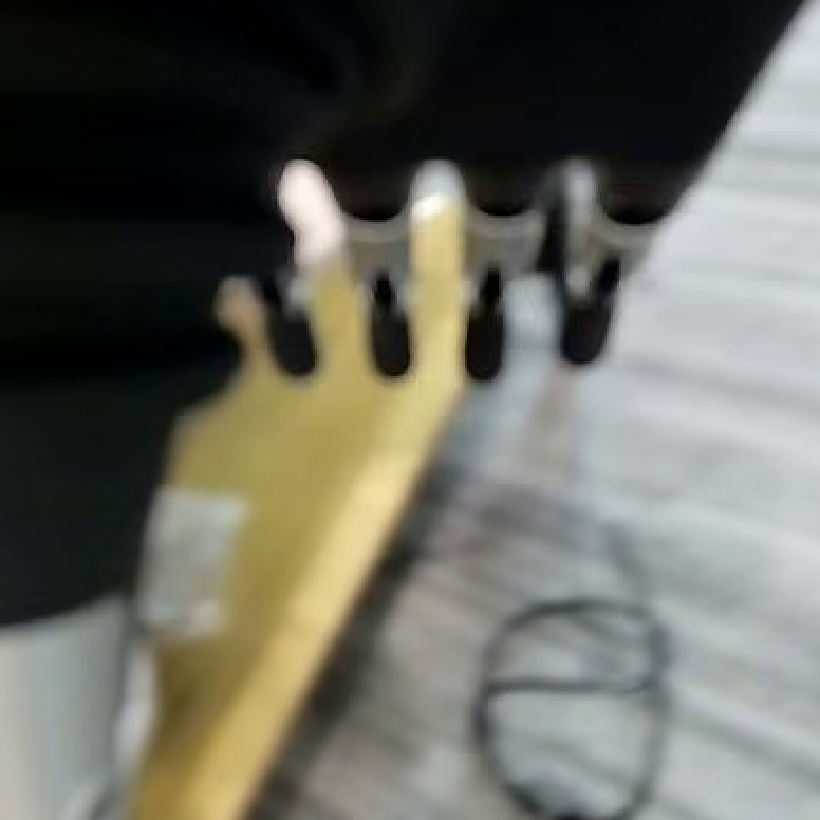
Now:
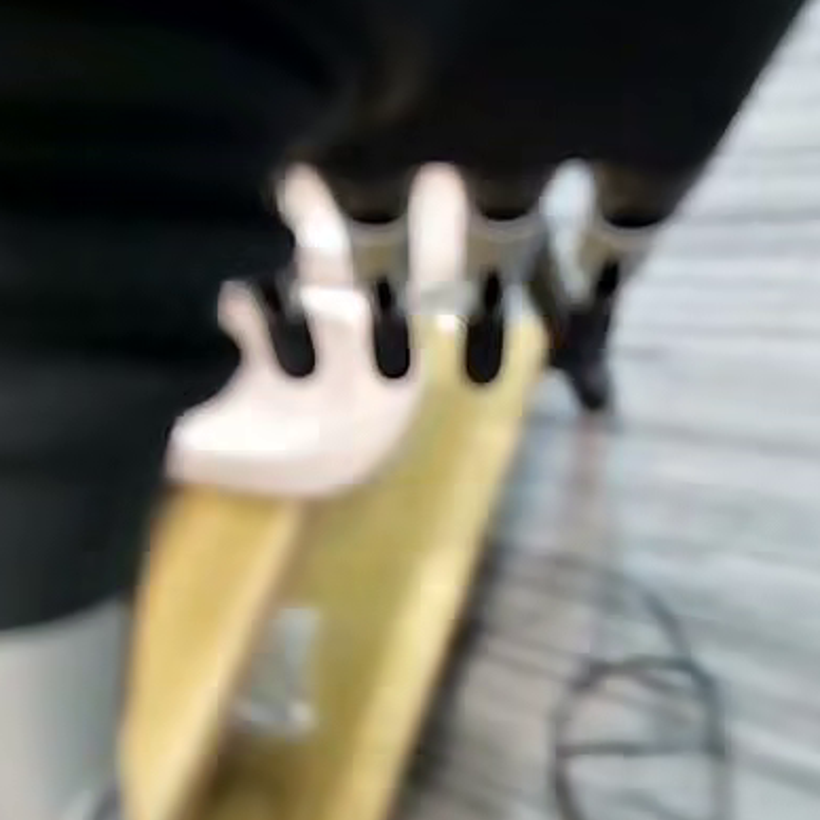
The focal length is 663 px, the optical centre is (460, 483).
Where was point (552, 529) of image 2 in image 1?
[510, 457]
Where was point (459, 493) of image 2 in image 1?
[413, 394]
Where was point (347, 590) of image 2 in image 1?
[272, 488]
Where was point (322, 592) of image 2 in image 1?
[246, 483]
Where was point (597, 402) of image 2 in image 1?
hidden
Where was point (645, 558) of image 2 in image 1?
[604, 497]
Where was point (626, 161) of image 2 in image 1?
on the gripper
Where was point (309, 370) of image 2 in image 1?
on the gripper
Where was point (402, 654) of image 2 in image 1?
[326, 562]
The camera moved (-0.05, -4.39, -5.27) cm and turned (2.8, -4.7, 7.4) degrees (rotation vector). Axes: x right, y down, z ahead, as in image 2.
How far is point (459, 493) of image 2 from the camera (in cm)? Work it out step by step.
Same point in image 1: (413, 394)
Lens distortion: small
Corrected for the turn = (413, 394) rotated by (-2.8, 4.7, -7.4) degrees = (459, 430)
Disparity in y = 430 - 493 = -63 px
Pixels from centre = 430 - 483 = -53 px
Depth = (focal length * move down - pixels from centre * move ahead) / disparity = (663 * (-4.39) - (-53) * (-5.27)) / (-63) = (-2910.57 - 279.31) / (-63) = -3189.88 / (-63) = 50.6 cm
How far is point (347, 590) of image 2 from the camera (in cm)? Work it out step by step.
Same point in image 1: (272, 488)
Lens distortion: small
Corrected for the turn = (272, 488) rotated by (-2.8, 4.7, -7.4) degrees = (333, 540)
Disparity in y = 540 - 590 = -50 px
Pixels from centre = 540 - 483 = 57 px
Depth = (focal length * move down - pixels from centre * move ahead) / disparity = (663 * (-4.39) - 57 * (-5.27)) / (-50) = (-2910.57 - (-300.39)) / (-50) = -2610.18 / (-50) = 52.2 cm
